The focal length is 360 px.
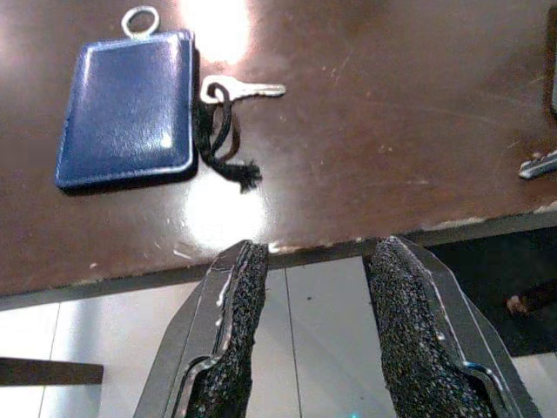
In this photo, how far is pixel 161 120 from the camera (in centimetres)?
18.3

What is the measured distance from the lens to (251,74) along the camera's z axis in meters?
0.206

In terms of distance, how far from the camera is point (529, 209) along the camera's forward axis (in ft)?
0.513

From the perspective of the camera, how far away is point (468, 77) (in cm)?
19.3

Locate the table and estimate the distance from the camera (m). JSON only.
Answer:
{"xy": [392, 114], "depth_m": 0.187}

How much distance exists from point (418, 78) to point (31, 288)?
0.721 feet

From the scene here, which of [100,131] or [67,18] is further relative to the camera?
[67,18]

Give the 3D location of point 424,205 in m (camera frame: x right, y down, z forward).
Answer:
(0.064, -0.002, 0.162)

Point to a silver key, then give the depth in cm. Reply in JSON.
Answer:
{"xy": [240, 89], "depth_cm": 20.1}

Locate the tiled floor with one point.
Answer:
[114, 330]

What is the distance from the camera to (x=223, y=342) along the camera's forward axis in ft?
0.225

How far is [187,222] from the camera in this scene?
167 millimetres

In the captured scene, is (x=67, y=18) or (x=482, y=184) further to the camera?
(x=67, y=18)

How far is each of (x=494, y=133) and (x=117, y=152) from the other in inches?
7.45

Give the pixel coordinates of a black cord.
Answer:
(227,119)

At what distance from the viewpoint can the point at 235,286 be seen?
82mm

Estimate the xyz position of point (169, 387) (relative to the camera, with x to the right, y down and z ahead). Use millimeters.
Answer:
(-20, 31, 61)

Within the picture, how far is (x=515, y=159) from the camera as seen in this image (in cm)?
16.9

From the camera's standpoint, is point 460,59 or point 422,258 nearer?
point 422,258

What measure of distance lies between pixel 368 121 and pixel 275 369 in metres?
0.717

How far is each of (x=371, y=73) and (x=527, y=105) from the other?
3.22 inches

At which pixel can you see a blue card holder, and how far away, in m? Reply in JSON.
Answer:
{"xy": [127, 109], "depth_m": 0.187}
